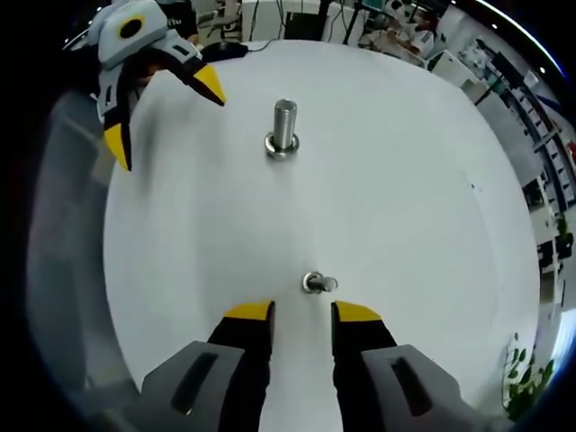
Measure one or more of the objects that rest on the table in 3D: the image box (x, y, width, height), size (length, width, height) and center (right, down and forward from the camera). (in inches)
1. silver metal bolt: [265, 99, 35, 59], [1.3, 1.0, 2.6], [-0.2, -3.0, 6.7] in

